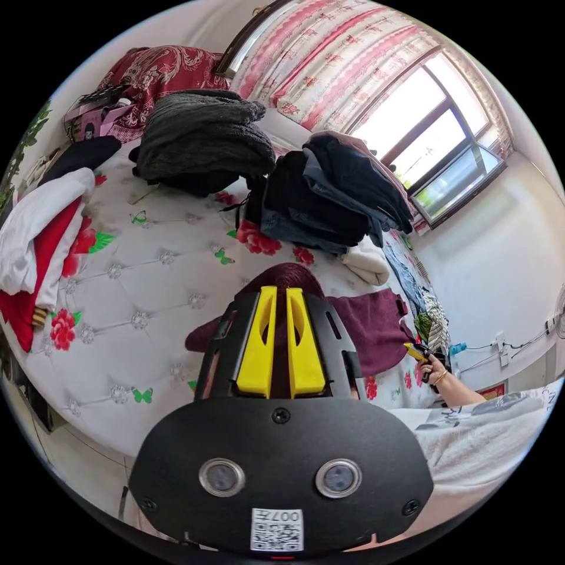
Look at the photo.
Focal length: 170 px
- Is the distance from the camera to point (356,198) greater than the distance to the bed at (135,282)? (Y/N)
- Y
